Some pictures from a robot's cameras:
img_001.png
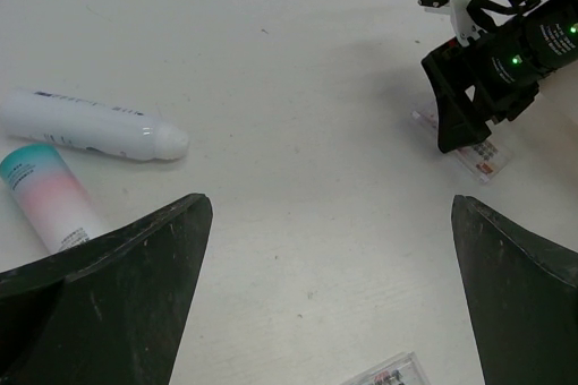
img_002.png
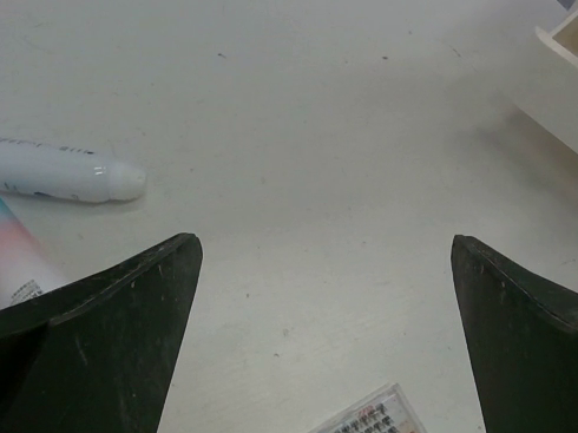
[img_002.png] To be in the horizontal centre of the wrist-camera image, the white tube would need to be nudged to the right.
